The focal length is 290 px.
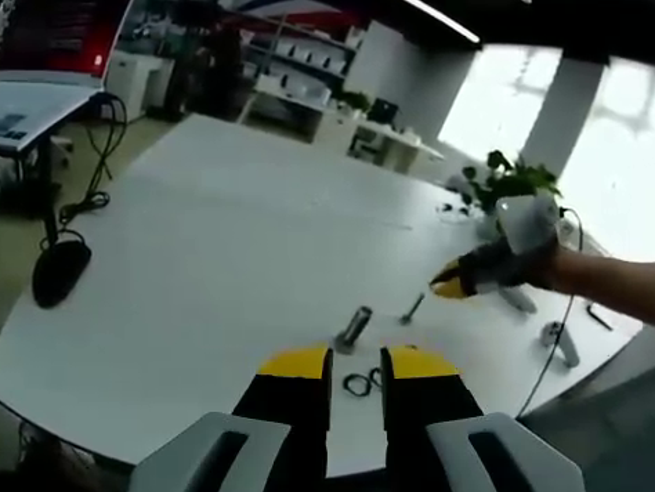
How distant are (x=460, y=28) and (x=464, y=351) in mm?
5388

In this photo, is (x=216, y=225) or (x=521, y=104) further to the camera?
(x=521, y=104)

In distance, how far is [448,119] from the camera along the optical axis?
13.548 feet

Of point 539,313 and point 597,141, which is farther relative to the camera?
point 597,141

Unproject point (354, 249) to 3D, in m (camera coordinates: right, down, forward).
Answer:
(0.055, 0.007, 0.595)

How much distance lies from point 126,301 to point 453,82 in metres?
5.326

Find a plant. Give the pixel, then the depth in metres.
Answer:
[507, 181], 0.919 metres

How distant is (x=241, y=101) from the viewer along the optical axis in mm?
4886

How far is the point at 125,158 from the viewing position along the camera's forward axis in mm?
2230

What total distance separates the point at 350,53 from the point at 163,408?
20.527ft

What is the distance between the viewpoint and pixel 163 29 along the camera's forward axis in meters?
3.409

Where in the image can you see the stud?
[355,325]

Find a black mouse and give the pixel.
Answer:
(58, 271)

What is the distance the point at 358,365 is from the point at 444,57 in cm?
594.6

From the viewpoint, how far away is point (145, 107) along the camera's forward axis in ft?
10.632

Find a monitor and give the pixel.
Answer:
[55,25]

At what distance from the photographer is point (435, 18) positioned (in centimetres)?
407.1

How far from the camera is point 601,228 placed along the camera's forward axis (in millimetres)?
1729

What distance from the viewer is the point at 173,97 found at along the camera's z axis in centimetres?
357.4

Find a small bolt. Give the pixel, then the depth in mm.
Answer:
(412, 311), 439 mm

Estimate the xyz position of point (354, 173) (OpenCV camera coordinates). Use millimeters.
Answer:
(102, -276, 1088)

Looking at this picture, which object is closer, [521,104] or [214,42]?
[521,104]
